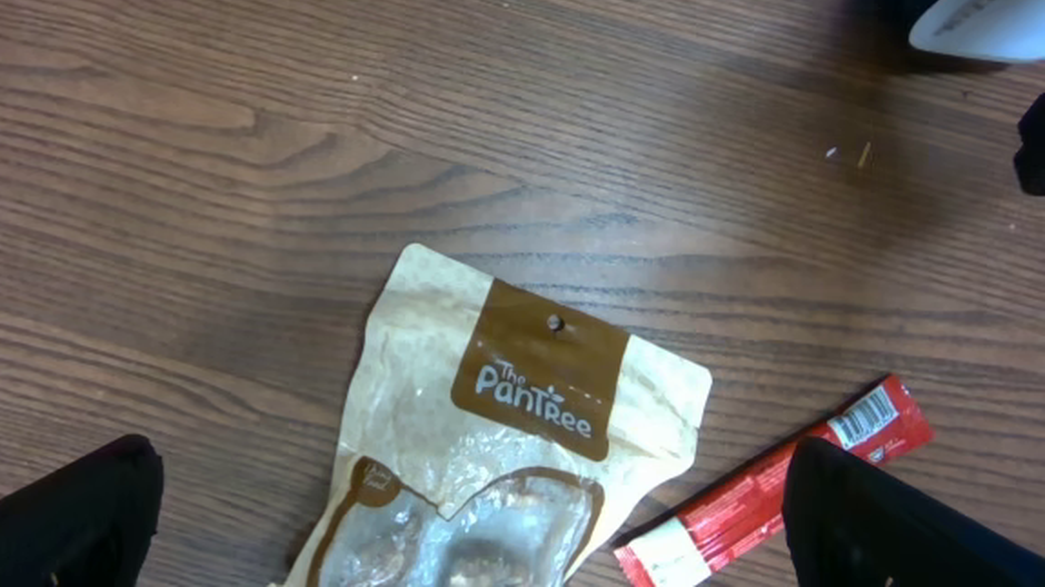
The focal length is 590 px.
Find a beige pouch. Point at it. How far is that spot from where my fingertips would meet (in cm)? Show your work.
Where the fingertips would meet: pixel (459, 470), depth: about 9.5 cm
Beige pouch: pixel (522, 415), depth: about 24.6 cm
Forward = object depth - fingertip depth = 24.6 - 9.5 = 15.1 cm
Right of the fingertips: about 2.5 cm
Down from the fingertips: about 3.0 cm
Straight-line distance = sqrt(forward^2 + right^2 + down^2) = sqrt(15.1^2 + 2.5^2 + 3.0^2) = 15.6 cm
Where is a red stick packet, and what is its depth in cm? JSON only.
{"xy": [727, 520], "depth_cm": 26.6}
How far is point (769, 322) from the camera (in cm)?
28.4
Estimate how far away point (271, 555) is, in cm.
26.9
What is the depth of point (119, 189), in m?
0.28
